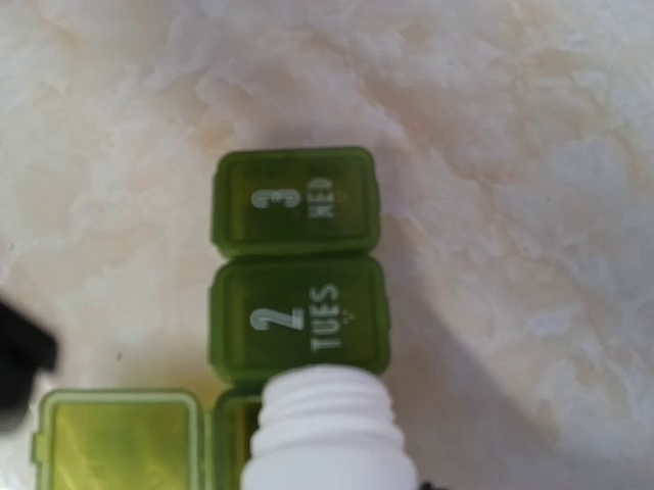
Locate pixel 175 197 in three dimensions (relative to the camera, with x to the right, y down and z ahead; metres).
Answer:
(-0.044, -0.014, 0.154)

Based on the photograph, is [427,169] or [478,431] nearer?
[478,431]

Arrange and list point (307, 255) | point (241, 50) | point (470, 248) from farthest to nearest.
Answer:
point (241, 50), point (470, 248), point (307, 255)

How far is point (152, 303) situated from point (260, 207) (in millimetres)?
45

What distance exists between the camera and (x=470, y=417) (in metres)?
0.131

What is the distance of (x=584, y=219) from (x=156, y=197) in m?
0.131

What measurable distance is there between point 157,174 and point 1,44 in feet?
0.317

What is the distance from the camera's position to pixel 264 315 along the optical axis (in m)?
0.117

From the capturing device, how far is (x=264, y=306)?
0.117 metres

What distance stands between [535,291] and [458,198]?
0.117 feet

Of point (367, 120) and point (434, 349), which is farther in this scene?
point (367, 120)

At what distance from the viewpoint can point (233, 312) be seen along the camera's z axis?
11.7 centimetres

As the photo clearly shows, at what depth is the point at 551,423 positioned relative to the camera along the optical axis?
0.130m

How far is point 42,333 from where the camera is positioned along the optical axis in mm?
140

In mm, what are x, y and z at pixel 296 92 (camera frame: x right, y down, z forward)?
(-8, -50, 166)

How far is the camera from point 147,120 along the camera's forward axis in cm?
16.4

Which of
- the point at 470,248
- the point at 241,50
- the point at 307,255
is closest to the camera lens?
the point at 307,255

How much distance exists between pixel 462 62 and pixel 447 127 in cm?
2.8

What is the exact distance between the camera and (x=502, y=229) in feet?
0.489

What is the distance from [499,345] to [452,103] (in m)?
0.079

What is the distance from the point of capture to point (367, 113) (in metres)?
0.163

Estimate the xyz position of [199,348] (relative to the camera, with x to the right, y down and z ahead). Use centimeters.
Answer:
(-3.3, 2.8, 13.8)

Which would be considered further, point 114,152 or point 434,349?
point 114,152
